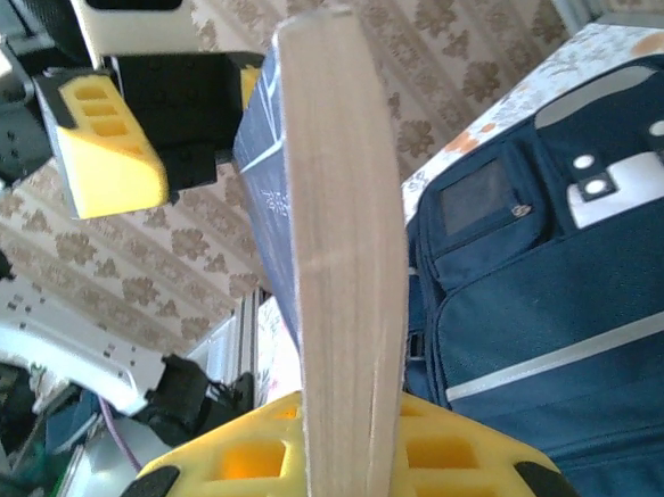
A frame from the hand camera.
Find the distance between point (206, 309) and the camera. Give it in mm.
886 millimetres
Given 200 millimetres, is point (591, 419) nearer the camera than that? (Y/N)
N
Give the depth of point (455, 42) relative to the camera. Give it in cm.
69.9 centimetres
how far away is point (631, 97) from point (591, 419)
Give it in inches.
11.8 inches
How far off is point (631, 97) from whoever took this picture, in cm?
39.2 centimetres
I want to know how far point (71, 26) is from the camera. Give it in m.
0.238 metres
